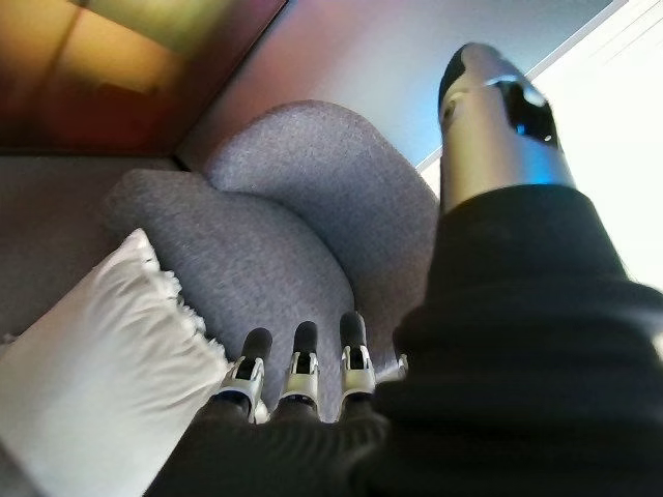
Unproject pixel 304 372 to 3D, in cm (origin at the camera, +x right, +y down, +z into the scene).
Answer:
(-1.0, 4.7, 12.7)

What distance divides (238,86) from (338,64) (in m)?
0.411

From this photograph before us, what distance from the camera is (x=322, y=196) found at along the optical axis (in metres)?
1.055

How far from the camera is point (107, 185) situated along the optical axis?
102.4 centimetres

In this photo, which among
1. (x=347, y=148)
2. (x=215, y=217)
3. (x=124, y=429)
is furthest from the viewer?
(x=347, y=148)

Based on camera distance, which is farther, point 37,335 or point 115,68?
point 115,68

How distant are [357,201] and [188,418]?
80.6 centimetres

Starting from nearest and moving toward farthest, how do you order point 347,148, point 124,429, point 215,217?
point 124,429 → point 215,217 → point 347,148

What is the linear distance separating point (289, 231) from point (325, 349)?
36.8 cm

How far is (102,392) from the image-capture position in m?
0.440

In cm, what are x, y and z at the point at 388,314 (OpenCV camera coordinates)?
(15.2, 15.6, 82.1)

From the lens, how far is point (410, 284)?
891 mm

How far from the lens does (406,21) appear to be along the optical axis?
1096 millimetres

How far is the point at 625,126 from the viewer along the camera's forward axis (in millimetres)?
1614

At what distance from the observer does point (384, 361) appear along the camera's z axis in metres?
0.705

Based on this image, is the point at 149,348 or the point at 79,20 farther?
the point at 79,20

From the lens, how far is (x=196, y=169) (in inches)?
56.37

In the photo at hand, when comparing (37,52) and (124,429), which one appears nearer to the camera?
(124,429)

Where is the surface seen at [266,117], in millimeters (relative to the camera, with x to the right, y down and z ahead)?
(-149, -321, 752)

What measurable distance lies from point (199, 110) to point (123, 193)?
2.955ft

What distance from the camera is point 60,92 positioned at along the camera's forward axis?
83.9cm

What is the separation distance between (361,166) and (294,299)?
550 mm

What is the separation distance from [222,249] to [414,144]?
2.917 feet
